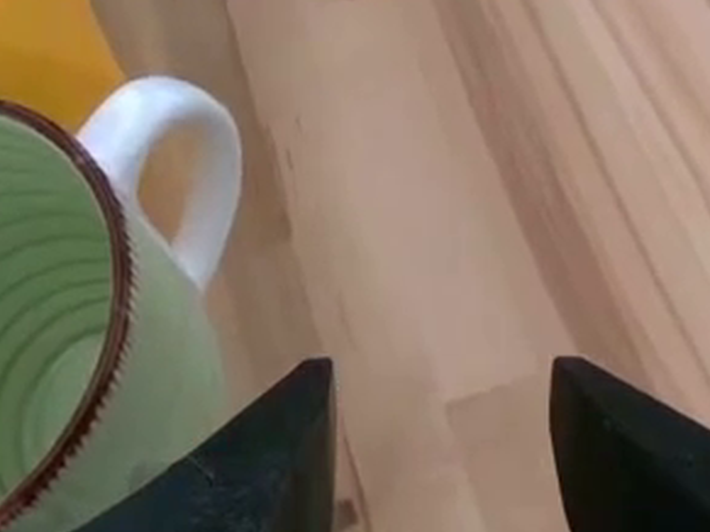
Query: Could you check if pixel [396, 42] is closer to the camera than 60cm? Format: JSON
Result: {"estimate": true}
Query: Work out how far pixel [435, 328] is from the camera's viewpoint. Use centimetres. Format: JSON
Result: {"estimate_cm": 38.8}
Query: Give me the range from the camera to pixel [701, 42]. Use centimetres. Format: JSON
Result: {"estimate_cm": 42.9}
